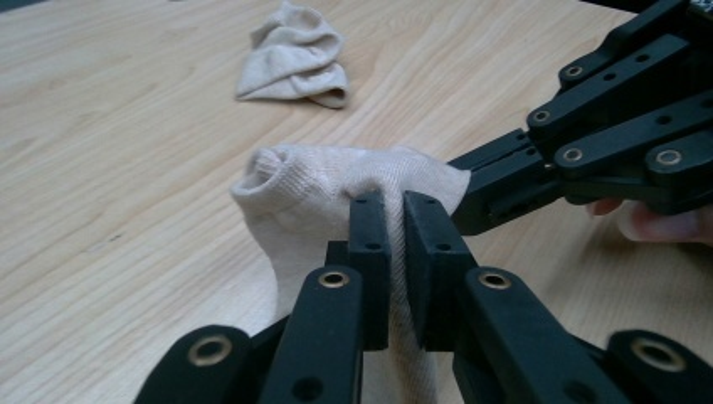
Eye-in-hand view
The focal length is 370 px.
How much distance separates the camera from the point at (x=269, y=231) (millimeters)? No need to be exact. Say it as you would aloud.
one hundred fourteen millimetres
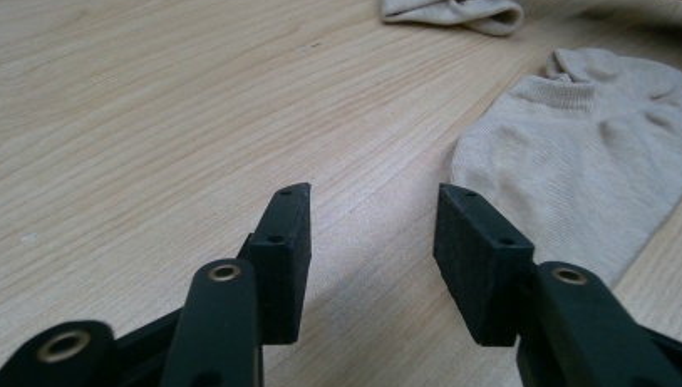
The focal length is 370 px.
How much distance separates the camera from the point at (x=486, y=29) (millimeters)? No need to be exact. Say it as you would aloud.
two hundred twenty-four millimetres
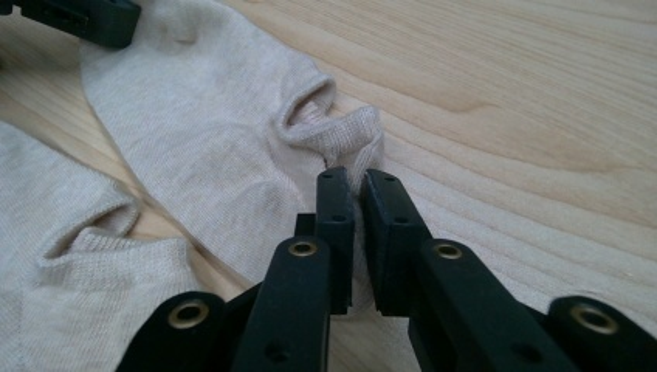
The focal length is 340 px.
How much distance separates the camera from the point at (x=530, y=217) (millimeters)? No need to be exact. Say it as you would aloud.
one hundred twelve millimetres
